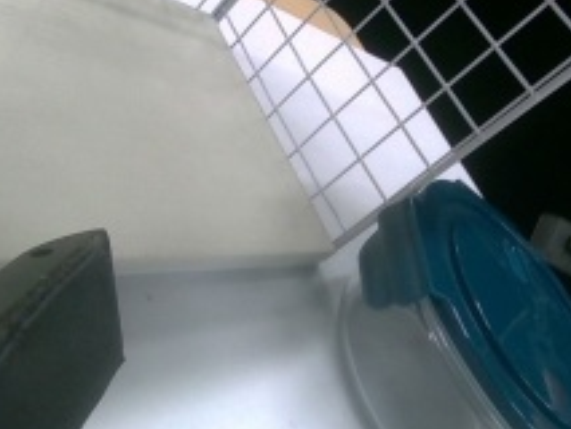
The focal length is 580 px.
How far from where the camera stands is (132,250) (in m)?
0.187

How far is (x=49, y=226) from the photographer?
0.172 m

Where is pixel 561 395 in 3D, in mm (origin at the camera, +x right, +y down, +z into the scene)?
(107, 70, 216)

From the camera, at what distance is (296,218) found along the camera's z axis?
264 mm

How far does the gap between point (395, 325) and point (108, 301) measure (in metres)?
0.204

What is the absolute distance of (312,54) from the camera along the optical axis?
421mm

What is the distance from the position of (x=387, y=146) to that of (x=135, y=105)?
0.748 feet

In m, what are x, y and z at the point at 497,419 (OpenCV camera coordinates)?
(0.070, 0.068, 0.187)

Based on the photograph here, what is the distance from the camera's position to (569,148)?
1.050 meters

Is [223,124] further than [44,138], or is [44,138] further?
[223,124]

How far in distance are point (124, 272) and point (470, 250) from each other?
135mm

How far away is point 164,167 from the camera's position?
22.2cm

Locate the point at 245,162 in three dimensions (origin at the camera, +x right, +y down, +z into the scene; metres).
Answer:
(-0.017, -0.023, 0.262)

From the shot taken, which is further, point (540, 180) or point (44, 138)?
point (540, 180)

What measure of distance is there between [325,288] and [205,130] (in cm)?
9.1

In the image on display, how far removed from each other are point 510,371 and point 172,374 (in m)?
0.115

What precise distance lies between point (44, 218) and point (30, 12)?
0.304 ft

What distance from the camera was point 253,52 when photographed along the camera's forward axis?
0.350m

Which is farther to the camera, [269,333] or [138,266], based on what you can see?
[269,333]

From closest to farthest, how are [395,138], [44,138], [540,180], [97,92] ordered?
[44,138], [97,92], [395,138], [540,180]

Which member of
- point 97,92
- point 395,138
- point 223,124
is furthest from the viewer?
point 395,138

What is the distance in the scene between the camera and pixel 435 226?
0.227 m

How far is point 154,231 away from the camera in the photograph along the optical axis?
198mm
